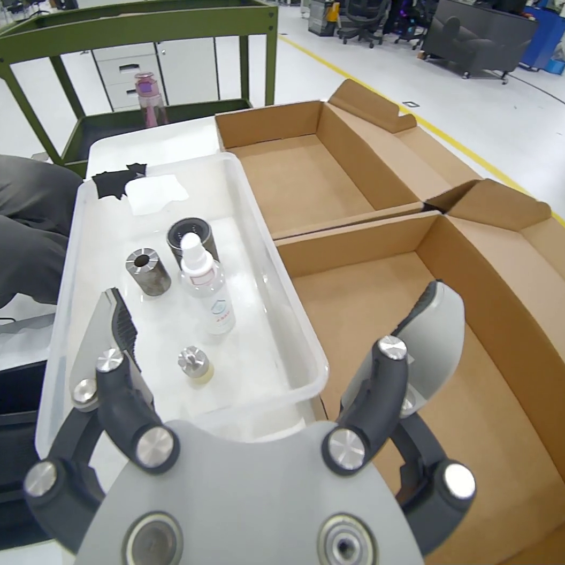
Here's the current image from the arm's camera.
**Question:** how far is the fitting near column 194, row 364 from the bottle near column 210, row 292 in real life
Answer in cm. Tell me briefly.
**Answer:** 7.5 cm

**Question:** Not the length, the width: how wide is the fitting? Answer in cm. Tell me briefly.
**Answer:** Somewhere near 2.6 cm.

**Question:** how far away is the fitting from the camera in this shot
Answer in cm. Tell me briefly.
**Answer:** Its depth is about 24.3 cm.

